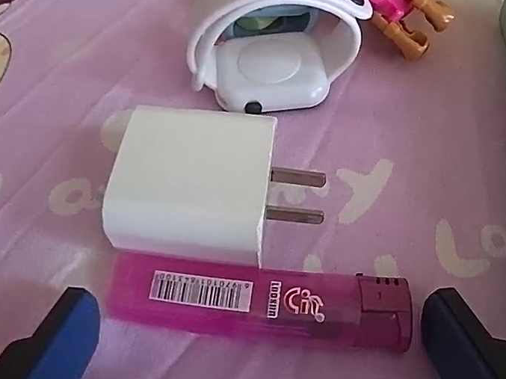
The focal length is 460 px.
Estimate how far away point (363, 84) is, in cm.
16.0
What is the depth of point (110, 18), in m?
0.185
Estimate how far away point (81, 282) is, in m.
0.123
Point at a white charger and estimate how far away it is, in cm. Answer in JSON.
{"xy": [192, 176], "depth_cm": 11.7}
